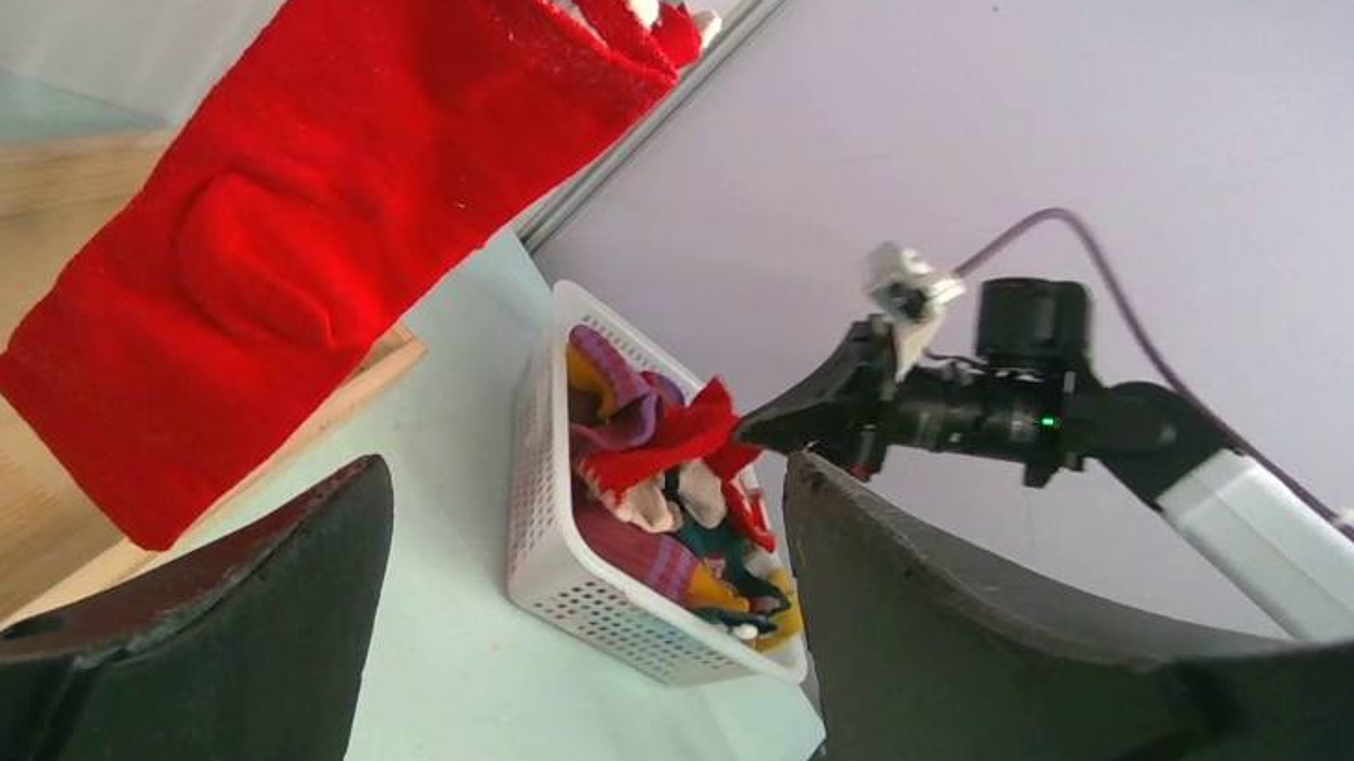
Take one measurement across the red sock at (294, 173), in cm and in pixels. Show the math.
Actual span ≈ 7.7 cm
Edge pixels: (216, 88), (413, 303)
Span in pixels = √((413 - 216)² + (303 - 88)²) = 292 px
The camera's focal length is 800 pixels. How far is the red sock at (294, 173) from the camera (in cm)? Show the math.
Depth = focal length × actual span / span in pixels = 800 × 7.7 / 292 = 21.1 cm
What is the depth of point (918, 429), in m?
0.52
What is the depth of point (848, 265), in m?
0.87
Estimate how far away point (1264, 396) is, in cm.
68.5
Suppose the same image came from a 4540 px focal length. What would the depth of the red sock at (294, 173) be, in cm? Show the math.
Depth = focal length × actual span / span in pixels = 4540 × 7.7 / 292 = 119.7 cm
